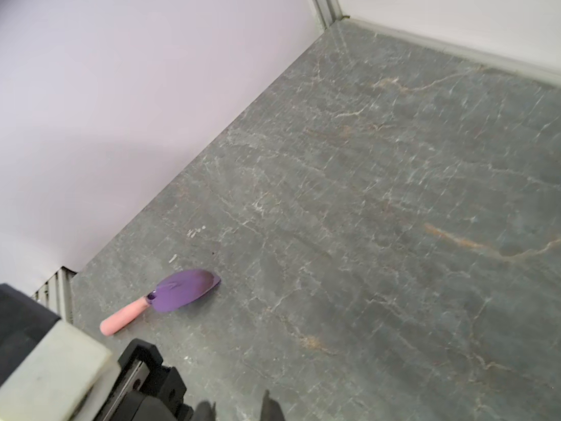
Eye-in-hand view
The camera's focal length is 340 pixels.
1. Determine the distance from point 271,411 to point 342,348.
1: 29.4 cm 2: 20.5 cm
1
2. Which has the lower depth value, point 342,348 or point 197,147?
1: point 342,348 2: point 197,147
1
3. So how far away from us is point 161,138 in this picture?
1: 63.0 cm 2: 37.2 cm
1
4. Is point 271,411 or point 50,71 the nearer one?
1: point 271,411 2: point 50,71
1
